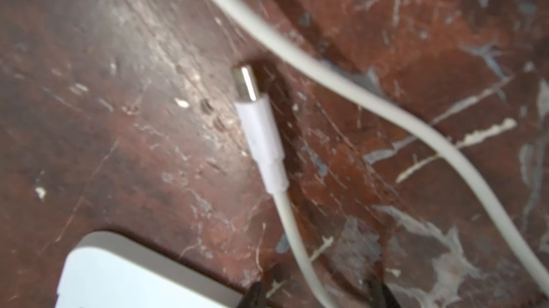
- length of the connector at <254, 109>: 32 millimetres.
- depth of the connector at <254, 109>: 66 millimetres.
